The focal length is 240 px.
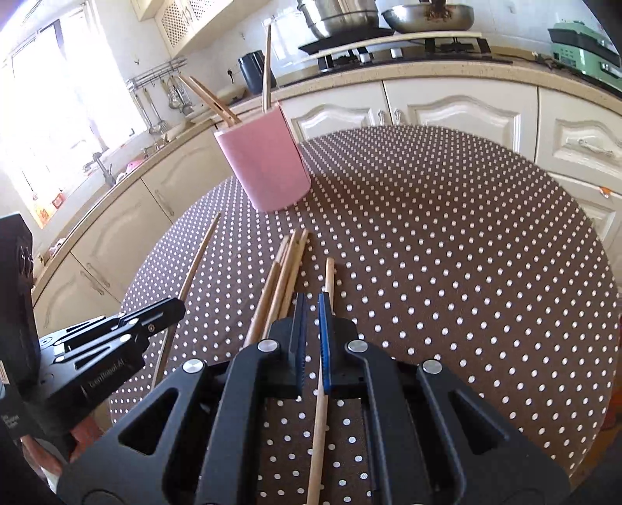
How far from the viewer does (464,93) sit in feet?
1.31

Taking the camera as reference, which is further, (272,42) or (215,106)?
(272,42)

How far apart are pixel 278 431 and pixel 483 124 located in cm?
66.4

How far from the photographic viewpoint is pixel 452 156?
244 millimetres

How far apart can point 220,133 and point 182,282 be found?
16.8 cm

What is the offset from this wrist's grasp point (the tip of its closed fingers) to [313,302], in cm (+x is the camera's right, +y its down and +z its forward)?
(-0.1, 0.9, 4.1)

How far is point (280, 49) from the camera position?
1087 mm

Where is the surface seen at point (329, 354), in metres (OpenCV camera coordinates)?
(0.006, 0.039, 0.075)

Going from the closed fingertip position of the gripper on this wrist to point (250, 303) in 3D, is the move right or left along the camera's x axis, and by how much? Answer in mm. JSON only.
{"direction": "left", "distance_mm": 52}

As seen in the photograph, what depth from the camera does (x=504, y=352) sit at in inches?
3.66

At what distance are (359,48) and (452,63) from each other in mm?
335

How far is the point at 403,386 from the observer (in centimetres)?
6.3

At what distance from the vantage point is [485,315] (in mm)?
114

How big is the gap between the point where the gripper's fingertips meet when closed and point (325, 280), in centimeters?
5.1

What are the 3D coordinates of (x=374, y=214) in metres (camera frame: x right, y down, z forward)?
(0.057, -0.023, 0.217)

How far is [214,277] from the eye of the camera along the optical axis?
22.6cm

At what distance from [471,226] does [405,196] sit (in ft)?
0.24

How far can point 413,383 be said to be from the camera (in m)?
0.06

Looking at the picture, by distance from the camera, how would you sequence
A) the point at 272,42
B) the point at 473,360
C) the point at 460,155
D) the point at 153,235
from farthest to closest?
the point at 272,42
the point at 153,235
the point at 460,155
the point at 473,360

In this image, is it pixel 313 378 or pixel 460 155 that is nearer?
pixel 313 378

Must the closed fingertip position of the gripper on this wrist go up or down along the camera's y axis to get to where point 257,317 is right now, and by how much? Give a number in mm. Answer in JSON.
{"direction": "down", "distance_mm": 20}

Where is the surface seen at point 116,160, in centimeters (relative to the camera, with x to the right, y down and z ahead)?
(-118.2, -47.4, 102.6)

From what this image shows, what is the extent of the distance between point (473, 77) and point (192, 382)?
0.64m

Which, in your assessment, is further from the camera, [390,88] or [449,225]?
[390,88]

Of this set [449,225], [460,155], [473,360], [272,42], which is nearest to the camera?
[473,360]

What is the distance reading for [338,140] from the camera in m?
0.38

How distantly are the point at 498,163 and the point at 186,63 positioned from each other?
1840 mm
